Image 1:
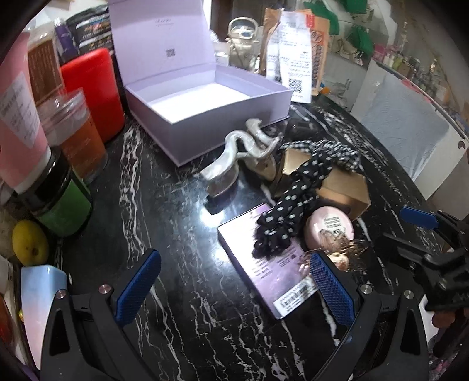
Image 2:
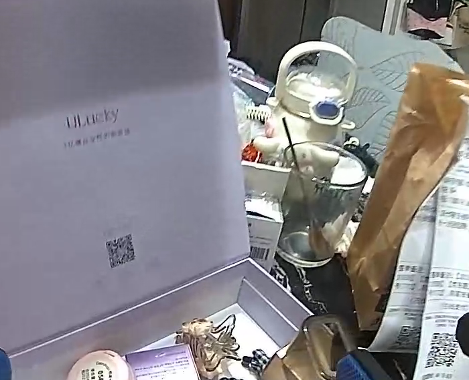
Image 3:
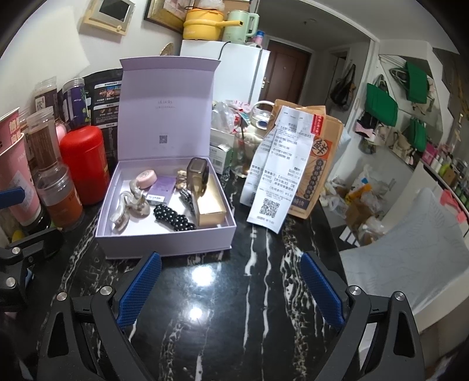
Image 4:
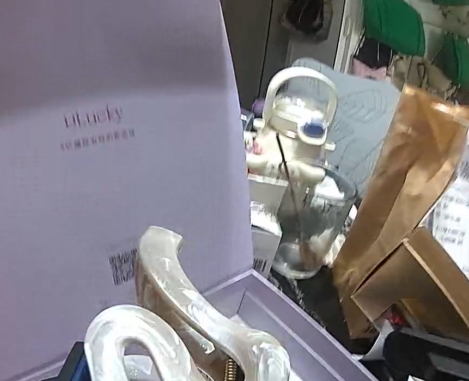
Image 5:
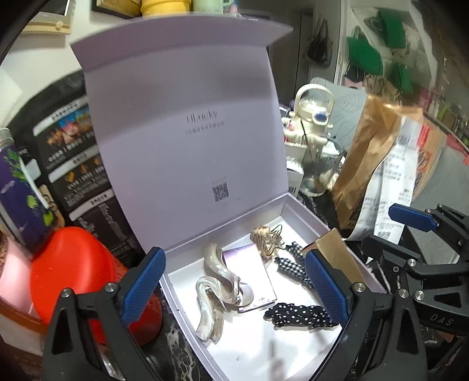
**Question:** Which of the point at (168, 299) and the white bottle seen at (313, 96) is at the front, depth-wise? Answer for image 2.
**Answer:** The nearer one is the point at (168, 299).

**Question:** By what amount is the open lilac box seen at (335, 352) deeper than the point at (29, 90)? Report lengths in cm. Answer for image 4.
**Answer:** The open lilac box seen at (335, 352) is farther by 7.9 cm.

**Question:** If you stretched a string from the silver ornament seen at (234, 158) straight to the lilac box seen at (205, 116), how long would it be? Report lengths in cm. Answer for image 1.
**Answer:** Close to 6.1 cm.

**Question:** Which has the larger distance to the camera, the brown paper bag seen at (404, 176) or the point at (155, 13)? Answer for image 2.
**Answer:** The brown paper bag seen at (404, 176) sits farther back.

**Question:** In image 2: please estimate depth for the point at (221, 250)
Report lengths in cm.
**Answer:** That's 32.0 cm.

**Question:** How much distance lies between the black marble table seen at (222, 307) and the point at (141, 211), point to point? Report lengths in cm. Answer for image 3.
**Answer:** Roughly 22.3 cm in a straight line.

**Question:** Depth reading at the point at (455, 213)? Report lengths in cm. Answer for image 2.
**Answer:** Approximately 29.6 cm.

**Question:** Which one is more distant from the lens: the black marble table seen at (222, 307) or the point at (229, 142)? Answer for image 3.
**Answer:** The point at (229, 142) is further.

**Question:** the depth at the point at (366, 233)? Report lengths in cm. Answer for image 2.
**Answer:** The depth is 38.2 cm.

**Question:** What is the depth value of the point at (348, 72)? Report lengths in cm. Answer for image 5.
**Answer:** That's 116.5 cm.

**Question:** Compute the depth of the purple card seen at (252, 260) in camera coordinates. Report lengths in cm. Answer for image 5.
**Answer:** The purple card seen at (252, 260) sits about 23.6 cm away.

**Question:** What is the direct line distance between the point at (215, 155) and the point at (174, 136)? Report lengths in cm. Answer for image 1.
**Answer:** 6.2 cm

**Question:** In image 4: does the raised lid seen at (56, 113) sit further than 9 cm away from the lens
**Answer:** Yes.

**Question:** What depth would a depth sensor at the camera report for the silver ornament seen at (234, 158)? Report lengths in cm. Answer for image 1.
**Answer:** Maybe 17.0 cm.

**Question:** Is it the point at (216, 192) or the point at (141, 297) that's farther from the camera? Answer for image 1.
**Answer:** The point at (216, 192) sits farther back.

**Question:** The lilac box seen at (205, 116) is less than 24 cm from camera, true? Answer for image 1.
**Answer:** Yes.

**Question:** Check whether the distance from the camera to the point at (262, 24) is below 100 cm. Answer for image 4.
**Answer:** No.

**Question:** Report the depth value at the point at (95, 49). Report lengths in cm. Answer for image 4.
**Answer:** I'd estimate 16.5 cm.

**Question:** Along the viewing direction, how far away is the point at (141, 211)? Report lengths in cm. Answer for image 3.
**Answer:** I'd estimate 31.2 cm.

